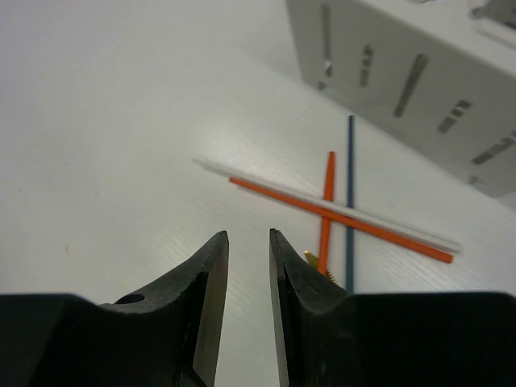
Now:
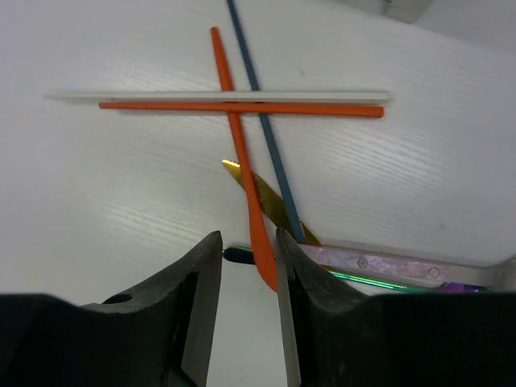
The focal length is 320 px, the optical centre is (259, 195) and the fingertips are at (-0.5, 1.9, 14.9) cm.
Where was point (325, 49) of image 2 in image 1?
[416, 195]
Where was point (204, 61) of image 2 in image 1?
[316, 173]
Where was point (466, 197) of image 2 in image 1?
out of view
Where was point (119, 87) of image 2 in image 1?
[246, 170]
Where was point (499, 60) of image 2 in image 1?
out of view
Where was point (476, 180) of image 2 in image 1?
out of view
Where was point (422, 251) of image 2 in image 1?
out of view
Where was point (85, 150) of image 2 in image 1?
[203, 206]
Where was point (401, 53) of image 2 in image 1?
[480, 218]
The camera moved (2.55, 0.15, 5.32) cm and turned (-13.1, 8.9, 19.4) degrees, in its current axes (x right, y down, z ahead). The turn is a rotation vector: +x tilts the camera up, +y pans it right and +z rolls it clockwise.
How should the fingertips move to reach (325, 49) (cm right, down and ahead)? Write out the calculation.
Match in image 1: (416, 195)
Lens distortion: small
Corrected for the turn = (416, 195) rotated by (13.1, -8.9, -19.4) degrees = (343, 80)
Shift in y = 80 − 49 = 31 px
Pixels from centre = 80 − 195 = -115 px
Depth = (focal length × move down − pixels from centre × move ahead) ÷ shift = (320 × 0.15 − (-115) × 5.32) ÷ 31 = (48 − (-611.8)) ÷ 31 = 659.8 ÷ 31 = 21.3 cm
Right of the camera = (x − centre x) × depth ÷ focal length = (325 − 259) × 21.3 ÷ 320 = 4.4 cm
Down from the camera = (y − centre y) × depth ÷ focal length = (49 − 195) × 21.3 ÷ 320 = -9.7 cm
From the fingertips = (right, down, depth) − fingertips = (4.4, -9.7, 21.3) − (-0.5, 1.9, 14.9) = (4.9, -11.6, 6.4) cm
If I closed now, would that point be between the fingertips? no
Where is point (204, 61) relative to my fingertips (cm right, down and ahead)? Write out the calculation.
Match in image 1: (316, 173)
Lens distortion: small
Corrected for the turn = (316, 173) rotated by (13.1, -8.9, -19.4) degrees = (244, 89)
Shift in x = 244 − 204 = 40 px
Pixels from centre = 244 − 259 = -15 px
Depth = (focal length × move right − pixels from centre × move ahead) ÷ shift = (320 × 2.55 − (-15) × 5.32) ÷ 40 = (816 − (-79.8)) ÷ 40 = 895.8 ÷ 40 = 22.4 cm
Right of the camera = (x − centre x) × depth ÷ focal length = (204 − 259) × 22.4 ÷ 320 = -3.9 cm
Down from the camera = (y − centre y) × depth ÷ focal length = (61 − 195) × 22.4 ÷ 320 = -9.4 cm
From the fingertips = (right, down, depth) − fingertips = (-3.9, -9.4, 22.4) − (-0.5, 1.9, 14.9) = (-3.4, -11.3, 7.5) cm
If I closed now, would that point be between the fingertips? no
